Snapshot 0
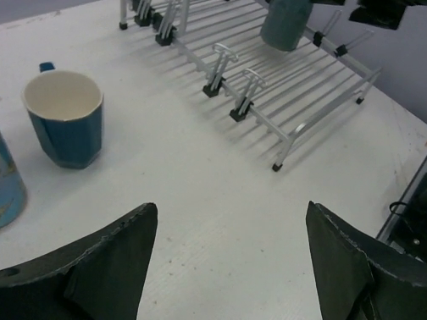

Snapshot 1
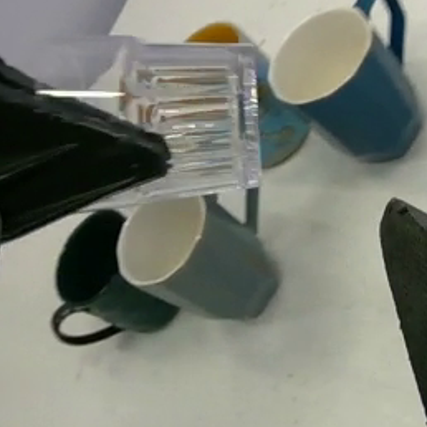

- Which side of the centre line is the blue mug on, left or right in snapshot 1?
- Right.
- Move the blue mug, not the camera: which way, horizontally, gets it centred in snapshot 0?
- Right.
